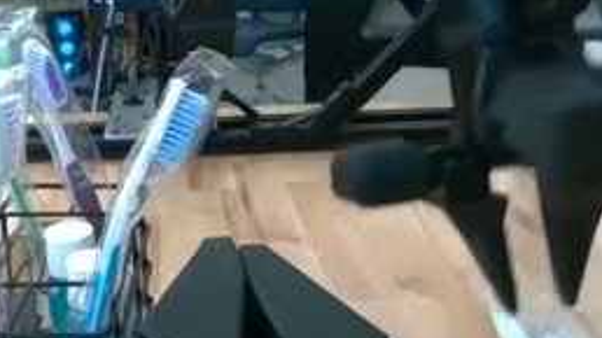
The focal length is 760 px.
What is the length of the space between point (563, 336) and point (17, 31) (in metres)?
0.360

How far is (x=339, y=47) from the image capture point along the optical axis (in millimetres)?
1174

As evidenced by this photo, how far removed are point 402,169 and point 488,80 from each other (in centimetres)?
6.0

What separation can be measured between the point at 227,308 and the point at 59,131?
289 millimetres

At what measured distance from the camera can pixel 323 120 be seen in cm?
81.1

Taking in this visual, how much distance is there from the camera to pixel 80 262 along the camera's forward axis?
13.44 inches

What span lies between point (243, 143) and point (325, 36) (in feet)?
1.426

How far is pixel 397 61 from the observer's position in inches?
31.60

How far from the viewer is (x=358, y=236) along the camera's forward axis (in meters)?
0.611

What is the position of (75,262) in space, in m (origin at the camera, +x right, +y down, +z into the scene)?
(-0.105, 0.044, 0.341)

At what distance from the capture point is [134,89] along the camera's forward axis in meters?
0.841

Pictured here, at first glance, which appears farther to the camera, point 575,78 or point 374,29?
point 374,29

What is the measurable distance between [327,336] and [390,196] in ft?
1.074

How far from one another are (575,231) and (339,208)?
293mm

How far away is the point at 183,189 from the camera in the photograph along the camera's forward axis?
0.681 meters

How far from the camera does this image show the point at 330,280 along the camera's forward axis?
0.545 meters

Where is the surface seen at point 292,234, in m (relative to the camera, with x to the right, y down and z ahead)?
(-0.009, 0.051, 0.610)

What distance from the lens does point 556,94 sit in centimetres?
36.0

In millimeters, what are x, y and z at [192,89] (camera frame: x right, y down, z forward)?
(-45, -33, 309)
